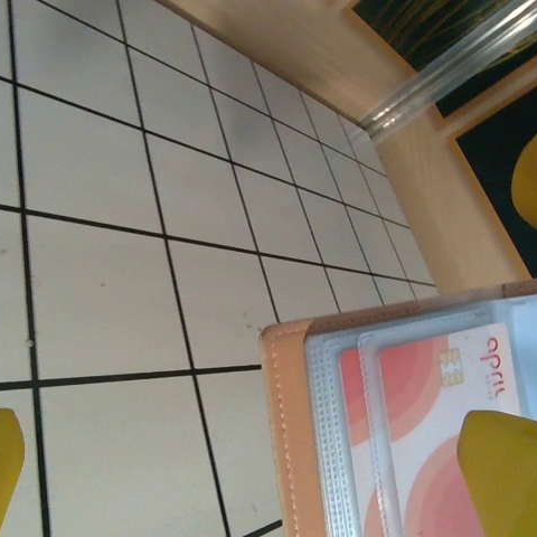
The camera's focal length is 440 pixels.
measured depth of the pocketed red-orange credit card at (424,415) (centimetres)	13.6
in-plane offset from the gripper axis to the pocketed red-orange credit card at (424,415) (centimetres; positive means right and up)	5.8, -2.8
